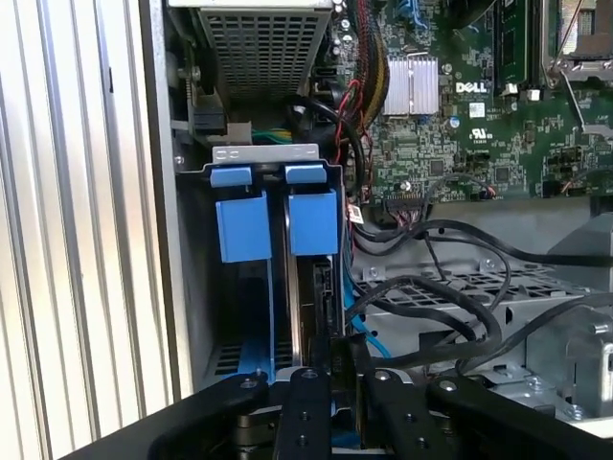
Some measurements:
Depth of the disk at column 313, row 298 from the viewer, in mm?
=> around 170 mm
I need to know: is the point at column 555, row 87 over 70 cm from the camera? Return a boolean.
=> false
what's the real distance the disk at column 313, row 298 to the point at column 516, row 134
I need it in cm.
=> around 24.9 cm
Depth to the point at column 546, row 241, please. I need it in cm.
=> around 33.7 cm
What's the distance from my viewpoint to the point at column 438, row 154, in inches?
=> around 12.0 in
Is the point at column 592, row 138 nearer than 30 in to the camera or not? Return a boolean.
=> true
